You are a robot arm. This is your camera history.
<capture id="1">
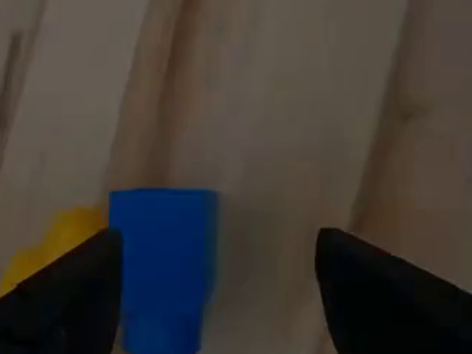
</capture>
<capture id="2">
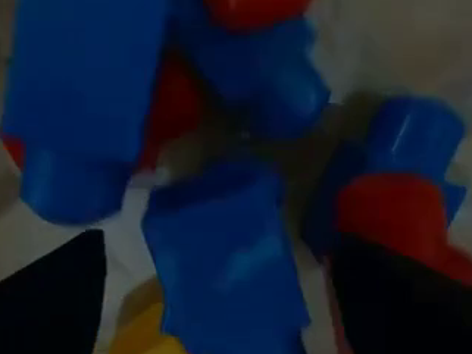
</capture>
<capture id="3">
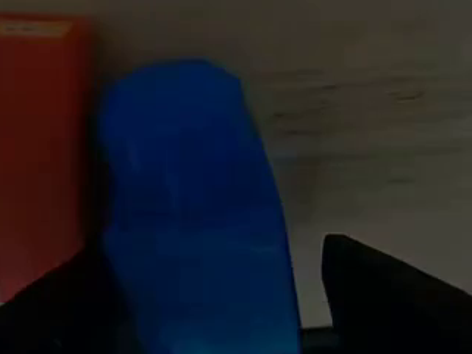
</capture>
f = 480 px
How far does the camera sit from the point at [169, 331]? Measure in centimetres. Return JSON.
{"value_cm": 9.1}
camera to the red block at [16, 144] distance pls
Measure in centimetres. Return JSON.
{"value_cm": 9.0}
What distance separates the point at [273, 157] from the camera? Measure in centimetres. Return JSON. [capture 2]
{"value_cm": 17.5}
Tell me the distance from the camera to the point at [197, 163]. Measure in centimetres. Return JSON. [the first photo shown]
{"value_cm": 18.1}
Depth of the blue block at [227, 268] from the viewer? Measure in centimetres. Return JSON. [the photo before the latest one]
{"value_cm": 11.4}
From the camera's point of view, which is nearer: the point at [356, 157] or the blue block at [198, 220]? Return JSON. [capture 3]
{"value": "blue block at [198, 220]"}
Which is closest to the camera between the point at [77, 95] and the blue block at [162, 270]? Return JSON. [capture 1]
{"value": "blue block at [162, 270]"}
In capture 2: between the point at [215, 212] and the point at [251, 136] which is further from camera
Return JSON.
{"value": "point at [251, 136]"}
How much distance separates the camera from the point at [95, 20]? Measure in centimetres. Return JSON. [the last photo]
{"value_cm": 9.6}
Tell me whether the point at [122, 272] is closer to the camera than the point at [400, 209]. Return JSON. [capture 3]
{"value": true}
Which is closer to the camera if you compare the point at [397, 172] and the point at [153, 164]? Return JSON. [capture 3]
{"value": "point at [153, 164]"}
